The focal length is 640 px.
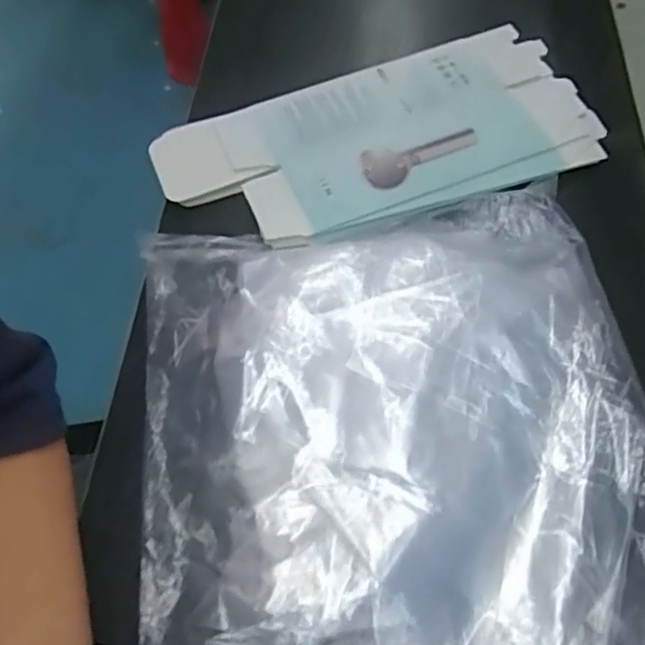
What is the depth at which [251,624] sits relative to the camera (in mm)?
273

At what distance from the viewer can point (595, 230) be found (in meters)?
0.413

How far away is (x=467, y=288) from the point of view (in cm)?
33.6

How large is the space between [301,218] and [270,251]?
3.0 centimetres

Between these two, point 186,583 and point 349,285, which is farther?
point 349,285

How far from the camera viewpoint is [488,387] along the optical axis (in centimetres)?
31.9

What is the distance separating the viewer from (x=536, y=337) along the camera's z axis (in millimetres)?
328

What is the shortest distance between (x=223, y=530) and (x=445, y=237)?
0.198 meters

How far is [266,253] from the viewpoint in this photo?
1.208 ft

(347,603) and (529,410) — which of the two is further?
(529,410)

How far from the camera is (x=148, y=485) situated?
12.35 inches

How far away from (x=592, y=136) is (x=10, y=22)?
1581mm

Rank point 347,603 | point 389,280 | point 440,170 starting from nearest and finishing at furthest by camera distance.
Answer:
1. point 347,603
2. point 389,280
3. point 440,170

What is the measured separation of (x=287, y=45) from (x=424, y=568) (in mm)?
990

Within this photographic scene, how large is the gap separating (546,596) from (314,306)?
0.571 ft

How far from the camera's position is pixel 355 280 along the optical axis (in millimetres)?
343

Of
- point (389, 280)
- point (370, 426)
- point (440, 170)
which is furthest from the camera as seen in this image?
point (440, 170)

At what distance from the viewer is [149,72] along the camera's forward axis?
145.0 cm

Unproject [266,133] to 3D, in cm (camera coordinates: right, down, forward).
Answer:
(-3.6, -12.3, 42.0)

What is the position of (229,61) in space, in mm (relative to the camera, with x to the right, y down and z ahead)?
(-169, -477, 1175)

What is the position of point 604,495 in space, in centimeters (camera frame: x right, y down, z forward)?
(13.1, 8.0, 29.7)

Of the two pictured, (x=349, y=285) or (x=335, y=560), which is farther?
(x=349, y=285)

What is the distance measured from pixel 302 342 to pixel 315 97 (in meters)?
0.189
